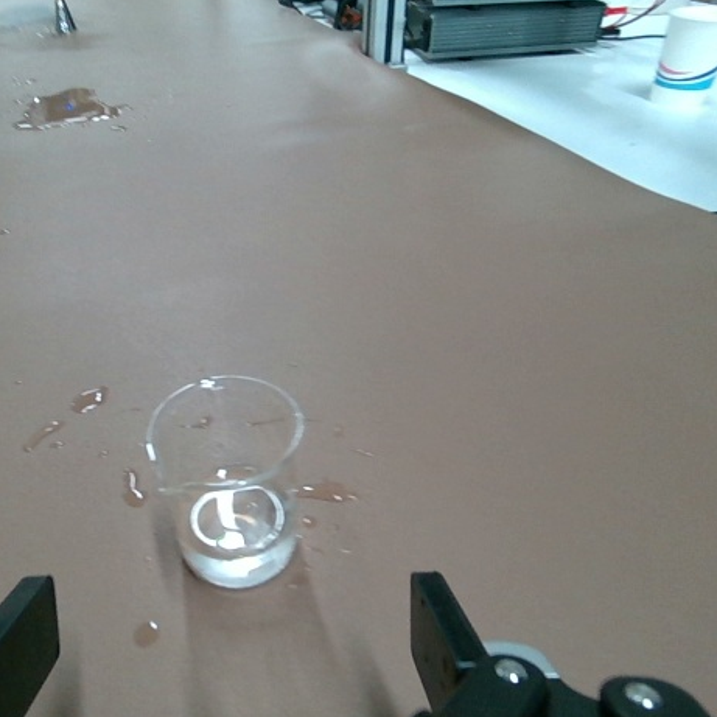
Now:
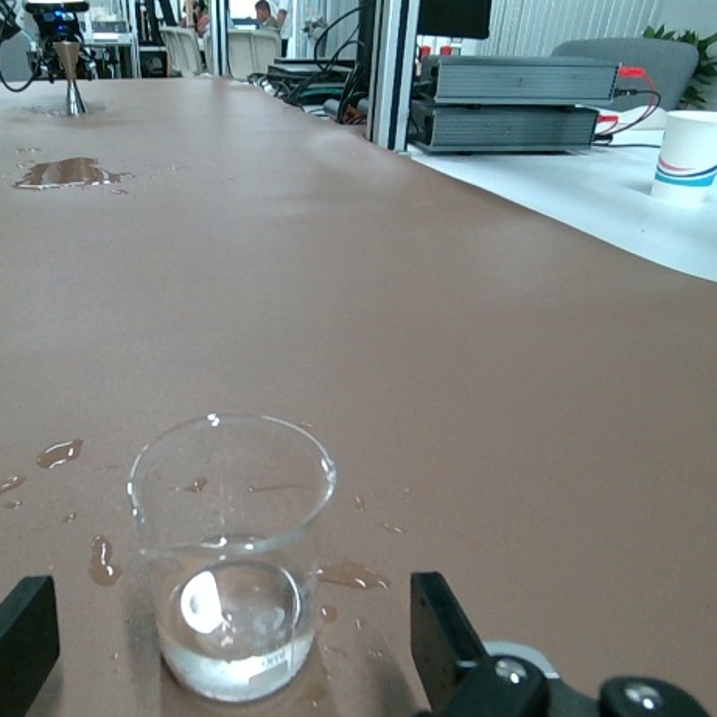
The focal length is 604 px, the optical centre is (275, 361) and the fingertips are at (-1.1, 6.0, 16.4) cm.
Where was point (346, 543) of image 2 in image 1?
[326, 466]
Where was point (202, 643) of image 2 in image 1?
[211, 549]
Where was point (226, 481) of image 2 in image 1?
[228, 418]
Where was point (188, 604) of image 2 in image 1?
[199, 523]
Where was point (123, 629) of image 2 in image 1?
[152, 539]
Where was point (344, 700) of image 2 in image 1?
[319, 584]
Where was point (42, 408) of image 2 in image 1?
[71, 358]
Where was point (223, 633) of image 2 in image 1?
[225, 542]
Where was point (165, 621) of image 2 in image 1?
[183, 534]
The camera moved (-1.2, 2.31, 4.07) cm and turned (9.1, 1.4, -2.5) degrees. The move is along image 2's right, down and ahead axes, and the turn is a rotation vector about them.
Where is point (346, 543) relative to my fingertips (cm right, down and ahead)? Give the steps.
Same point in image 1: (326, 466)
Lens distortion: small
With the camera's turn undone = (326, 466) rotated by (-9.1, -1.4, 2.5) degrees = (306, 570)
Disparity in x = 306 − 346 = -40 px
Pixels from centre = 306 − 275 = 31 px
Depth = (focal length × move right − pixels from centre × move ahead) / disparity = (604 × (-1.2) − 31 × 4.07) / (-40) = (-724.8 − 126.17) / (-40) = -850.97 / (-40) = 21.3 cm
Right of the camera = (x − centre x) × depth / focal length = (346 − 275) × 21.3 / 604 = 2.5 cm
Down from the camera = (y − centre y) × depth / focal length = (543 − 361) × 21.3 / 604 = 6.4 cm
From the fingertips = (right, down, depth) − fingertips = (2.5, 6.4, 21.3) − (-1.1, 6.0, 16.4) = (3.6, 0.4, 4.9) cm
Would the fingertips close on that exact spot? no
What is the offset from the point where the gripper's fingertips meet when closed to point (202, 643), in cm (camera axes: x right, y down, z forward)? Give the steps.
Same point in image 1: (211, 549)
Lens distortion: small
With the camera's turn undone = (211, 549) rotated by (-9.1, -1.4, 2.5) degrees = (180, 658)
Disparity in x = 180 − 202 = -22 px
Pixels from centre = 180 − 275 = -95 px
Depth = (focal length × move right − pixels from centre × move ahead) / disparity = (604 × (-1.2) − (-95) × 4.07) / (-22) = (-724.8 − (-386.65)) / (-22) = -338.15 / (-22) = 15.4 cm
Right of the camera = (x − centre x) × depth / focal length = (202 − 275) × 15.4 / 604 = -1.9 cm
Down from the camera = (y − centre y) × depth / focal length = (643 − 361) × 15.4 / 604 = 7.2 cm
From the fingertips = (right, down, depth) − fingertips = (-1.9, 7.2, 15.4) − (-1.1, 6.0, 16.4) = (-0.8, 1.2, -1.0) cm
Would the fingertips close on that exact spot? maybe
